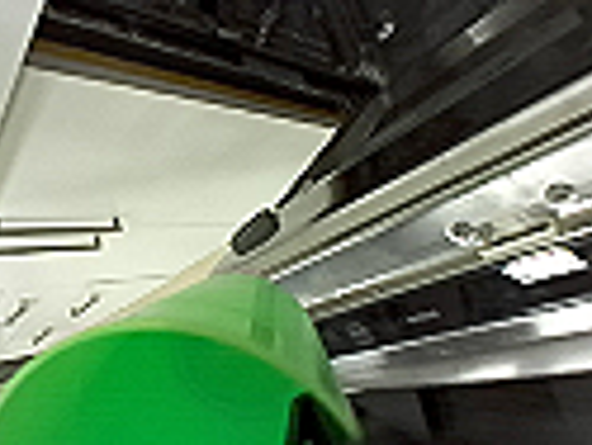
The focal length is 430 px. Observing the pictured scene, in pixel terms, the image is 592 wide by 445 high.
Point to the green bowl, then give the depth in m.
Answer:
[177, 381], 0.160 m

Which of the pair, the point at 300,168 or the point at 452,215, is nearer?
the point at 452,215

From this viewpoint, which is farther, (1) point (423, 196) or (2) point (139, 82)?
(2) point (139, 82)

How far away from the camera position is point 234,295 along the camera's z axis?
130 mm

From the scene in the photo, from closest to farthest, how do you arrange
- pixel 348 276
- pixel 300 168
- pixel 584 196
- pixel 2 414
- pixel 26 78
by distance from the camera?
pixel 2 414, pixel 584 196, pixel 348 276, pixel 26 78, pixel 300 168

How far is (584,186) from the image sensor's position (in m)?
0.185

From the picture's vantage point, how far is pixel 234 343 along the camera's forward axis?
97mm

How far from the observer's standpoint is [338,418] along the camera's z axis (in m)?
0.091

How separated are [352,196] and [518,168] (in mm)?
108

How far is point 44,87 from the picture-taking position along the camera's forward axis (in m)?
0.429

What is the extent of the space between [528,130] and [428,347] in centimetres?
13.4

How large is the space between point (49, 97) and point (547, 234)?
47.4cm

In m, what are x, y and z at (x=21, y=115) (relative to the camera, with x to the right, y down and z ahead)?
(-0.309, -0.121, 0.458)

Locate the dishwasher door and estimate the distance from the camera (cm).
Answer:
(480,224), 21.5 cm

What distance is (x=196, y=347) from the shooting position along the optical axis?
0.522 ft

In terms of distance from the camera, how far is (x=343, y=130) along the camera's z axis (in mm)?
679

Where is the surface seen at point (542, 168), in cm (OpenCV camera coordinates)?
(10.2, -2.3, 18.8)

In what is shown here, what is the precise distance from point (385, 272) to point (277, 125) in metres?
0.458

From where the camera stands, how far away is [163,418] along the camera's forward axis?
0.509 ft
